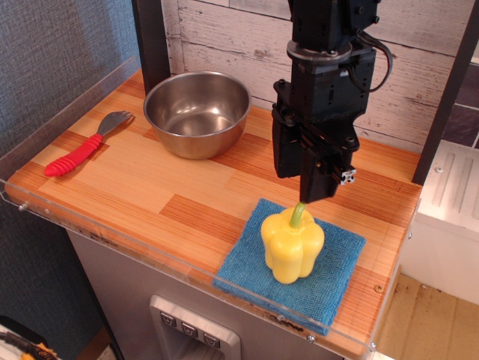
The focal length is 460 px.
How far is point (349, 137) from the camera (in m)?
0.279
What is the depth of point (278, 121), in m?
0.332
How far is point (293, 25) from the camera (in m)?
0.276
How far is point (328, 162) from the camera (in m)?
0.295
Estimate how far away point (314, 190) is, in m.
0.323
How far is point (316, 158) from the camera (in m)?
0.293
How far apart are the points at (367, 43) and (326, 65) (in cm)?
3.5
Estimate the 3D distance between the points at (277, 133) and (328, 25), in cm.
9.6
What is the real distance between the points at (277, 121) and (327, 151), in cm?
5.5
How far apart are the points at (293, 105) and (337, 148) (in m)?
0.043
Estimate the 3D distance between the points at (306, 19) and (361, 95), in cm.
6.6
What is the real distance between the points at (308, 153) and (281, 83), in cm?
7.3
